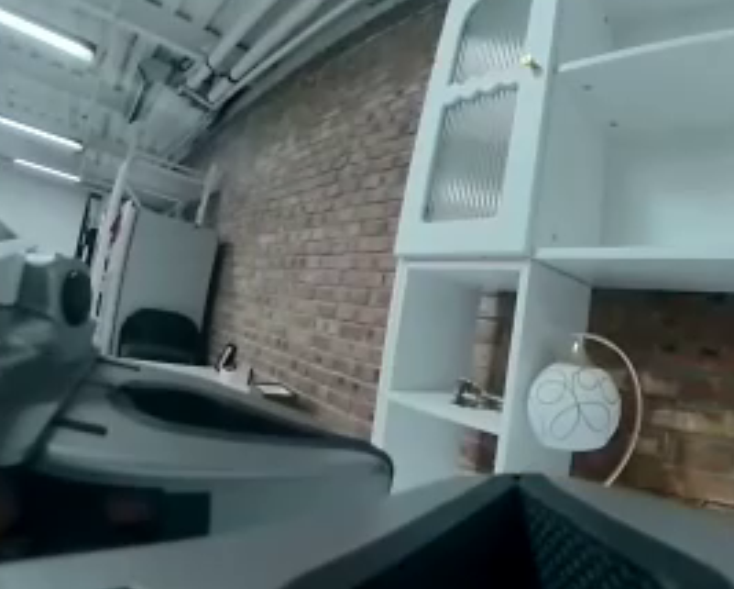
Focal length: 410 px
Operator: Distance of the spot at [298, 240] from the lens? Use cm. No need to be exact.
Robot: 190 centimeters
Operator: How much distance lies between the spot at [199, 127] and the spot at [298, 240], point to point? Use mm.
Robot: 2792 millimeters
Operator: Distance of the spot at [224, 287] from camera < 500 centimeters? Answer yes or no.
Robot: Yes
